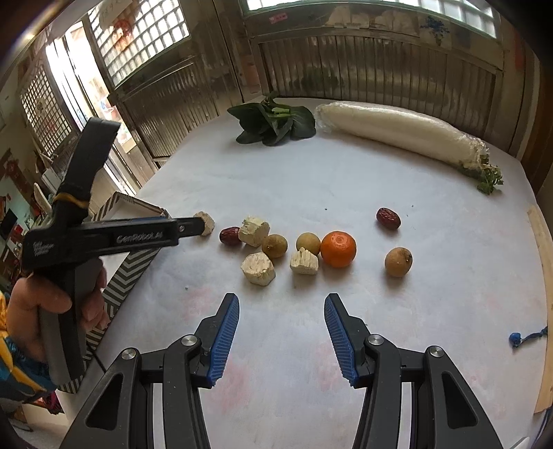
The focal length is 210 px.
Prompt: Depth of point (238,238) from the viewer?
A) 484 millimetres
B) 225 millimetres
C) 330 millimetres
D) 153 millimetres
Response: B

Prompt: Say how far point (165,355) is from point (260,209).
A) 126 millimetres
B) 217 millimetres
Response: B

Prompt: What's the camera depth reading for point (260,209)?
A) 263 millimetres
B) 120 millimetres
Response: A

